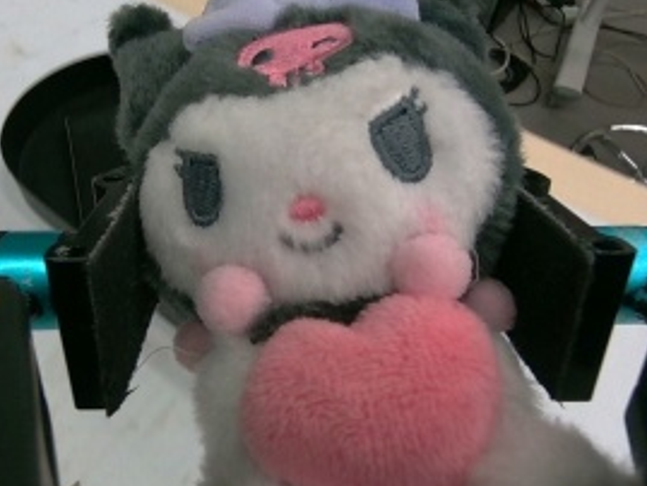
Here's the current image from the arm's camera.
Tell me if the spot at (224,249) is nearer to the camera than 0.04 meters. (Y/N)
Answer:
N
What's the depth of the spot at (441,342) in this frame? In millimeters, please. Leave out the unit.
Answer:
66
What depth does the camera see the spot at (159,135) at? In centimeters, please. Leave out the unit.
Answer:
8.8
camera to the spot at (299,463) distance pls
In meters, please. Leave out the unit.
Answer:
0.061
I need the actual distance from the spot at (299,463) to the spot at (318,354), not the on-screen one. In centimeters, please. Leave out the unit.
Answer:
1.2
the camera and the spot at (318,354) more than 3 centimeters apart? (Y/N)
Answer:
Y
